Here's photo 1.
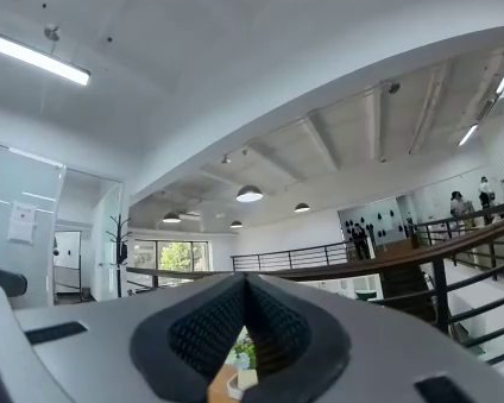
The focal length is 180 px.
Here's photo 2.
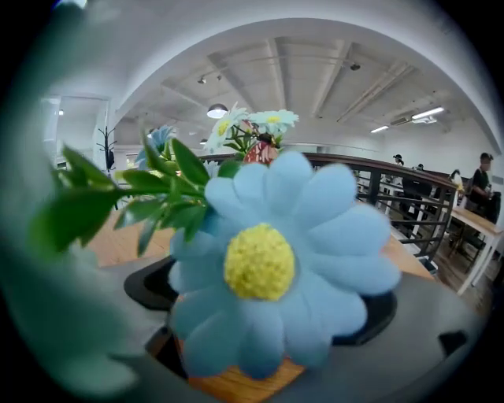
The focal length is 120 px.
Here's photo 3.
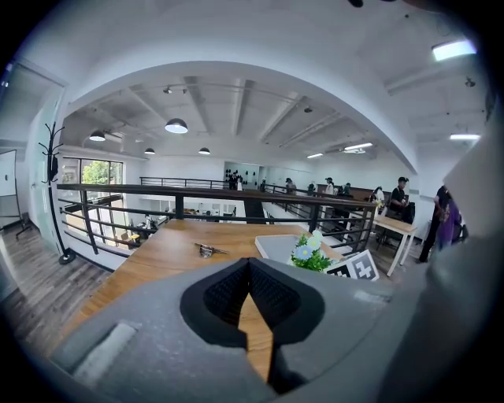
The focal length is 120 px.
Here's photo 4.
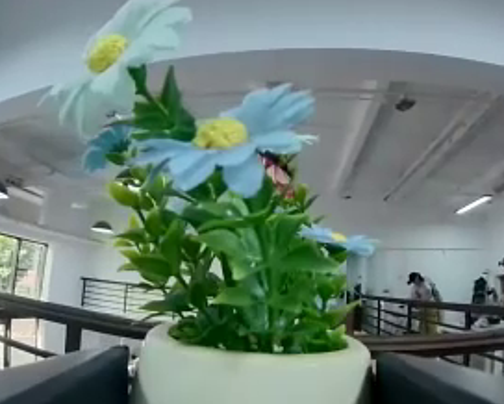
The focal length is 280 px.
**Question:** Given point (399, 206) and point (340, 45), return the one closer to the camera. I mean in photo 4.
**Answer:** Point (340, 45) is closer to the camera.

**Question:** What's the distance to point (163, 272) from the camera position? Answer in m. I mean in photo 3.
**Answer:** About 0.34 m from the camera.

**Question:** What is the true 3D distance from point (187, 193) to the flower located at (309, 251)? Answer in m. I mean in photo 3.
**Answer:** It's about 0.94 m.

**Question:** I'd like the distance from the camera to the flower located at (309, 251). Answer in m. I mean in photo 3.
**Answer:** Estimated at 0.31 m.

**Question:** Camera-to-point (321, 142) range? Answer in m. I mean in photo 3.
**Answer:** Roughly 5.50 m.

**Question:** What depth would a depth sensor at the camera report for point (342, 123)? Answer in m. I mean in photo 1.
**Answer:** Depth: 4.29 m.

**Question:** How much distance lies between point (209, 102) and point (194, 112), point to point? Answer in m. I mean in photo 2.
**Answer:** That's roughly 1.06 m.

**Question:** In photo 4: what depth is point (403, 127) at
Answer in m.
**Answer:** 4.39 m.

